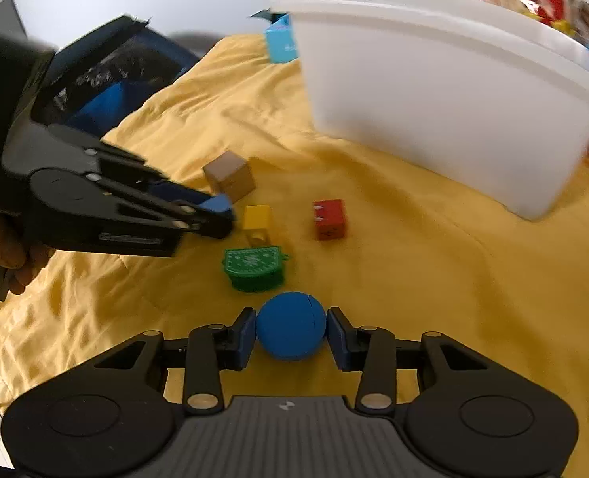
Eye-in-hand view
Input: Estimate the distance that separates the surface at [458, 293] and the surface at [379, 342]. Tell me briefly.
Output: ~0.112 m
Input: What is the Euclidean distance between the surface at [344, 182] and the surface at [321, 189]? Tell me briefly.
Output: 0.019 m
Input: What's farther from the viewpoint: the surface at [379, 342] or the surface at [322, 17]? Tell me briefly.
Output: The surface at [322, 17], by depth.
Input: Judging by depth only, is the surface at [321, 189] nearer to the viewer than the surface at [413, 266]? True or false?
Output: false
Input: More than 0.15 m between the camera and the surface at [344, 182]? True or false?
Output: true
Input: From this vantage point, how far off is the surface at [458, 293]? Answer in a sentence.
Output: Its depth is about 0.164 m.
